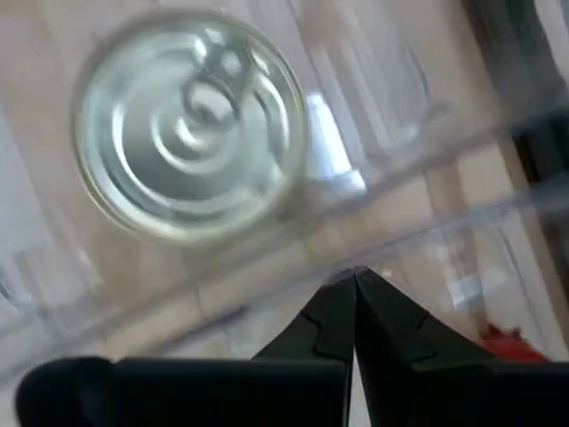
The distance between the lens and point [130, 240] is 7.6 in.
The distance between the lens and point [0, 94] is 7.7 in.
The distance between the lens and point [543, 148] is 6.8 in.
